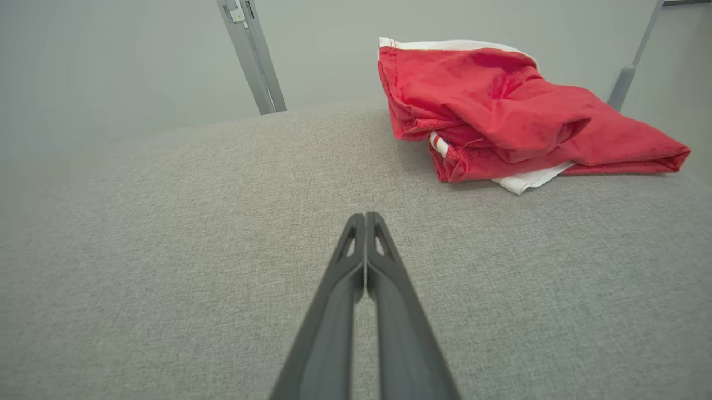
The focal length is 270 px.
what is distance of the point at [97, 55] to the camera
[m] A rough figure will do. Format: JSON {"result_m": 0.54}
what is distance of the point at [143, 94] to the camera
[m] A rough figure will do. Format: JSON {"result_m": 0.61}
what is distance of the point at [235, 40] to the camera
[m] A rough figure will do. Format: JSON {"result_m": 0.56}
what is distance of the point at [591, 383] to the camera
[m] A rough figure will do. Format: JSON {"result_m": 0.13}
what is distance of the point at [204, 345] to the camera
[m] A rough figure will do. Format: JSON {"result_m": 0.16}
what is distance of the point at [89, 354] to the camera
[m] A rough figure will do. Format: JSON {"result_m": 0.16}
Find the real distance, not the image one, between the point at [97, 55] and the point at [204, 345]. [m] A rough figure will do. Format: JSON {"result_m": 0.70}
Compute the depth of the point at [491, 288] in camera coordinates. [m] A rough figure will do. Format: JSON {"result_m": 0.17}
